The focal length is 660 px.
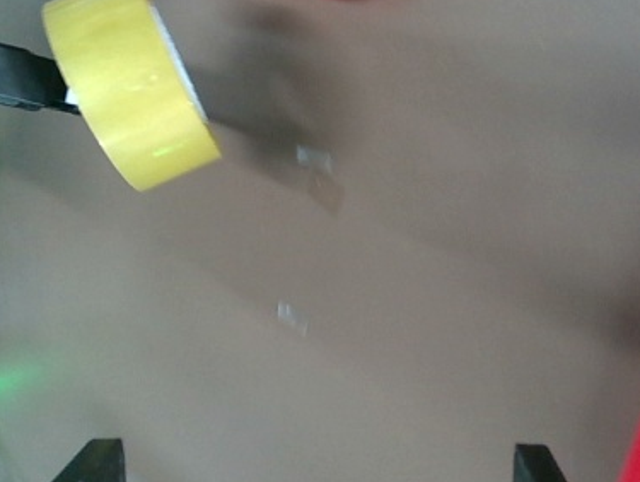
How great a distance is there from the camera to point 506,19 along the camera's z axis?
355 millimetres

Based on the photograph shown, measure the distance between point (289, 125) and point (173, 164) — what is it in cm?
13.1

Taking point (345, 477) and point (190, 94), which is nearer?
point (190, 94)

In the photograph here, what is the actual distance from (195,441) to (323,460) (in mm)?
167

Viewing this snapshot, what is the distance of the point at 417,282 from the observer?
438mm

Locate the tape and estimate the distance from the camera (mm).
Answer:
(135, 76), 336 mm

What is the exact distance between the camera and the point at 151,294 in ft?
2.107

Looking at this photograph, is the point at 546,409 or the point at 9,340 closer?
the point at 546,409

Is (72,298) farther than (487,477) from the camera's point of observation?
Yes

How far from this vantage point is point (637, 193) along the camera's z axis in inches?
13.04

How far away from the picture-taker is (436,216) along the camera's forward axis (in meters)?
0.416

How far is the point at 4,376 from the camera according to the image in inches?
35.81

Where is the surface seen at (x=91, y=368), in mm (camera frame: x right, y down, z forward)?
(-249, 139, 750)

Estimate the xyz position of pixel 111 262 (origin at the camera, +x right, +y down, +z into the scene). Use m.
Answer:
(-0.205, 0.021, 0.673)

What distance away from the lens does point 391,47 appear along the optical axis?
0.406 m

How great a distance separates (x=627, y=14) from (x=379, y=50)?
15.2 centimetres

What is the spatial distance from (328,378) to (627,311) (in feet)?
0.784

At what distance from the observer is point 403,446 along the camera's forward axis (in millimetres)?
481
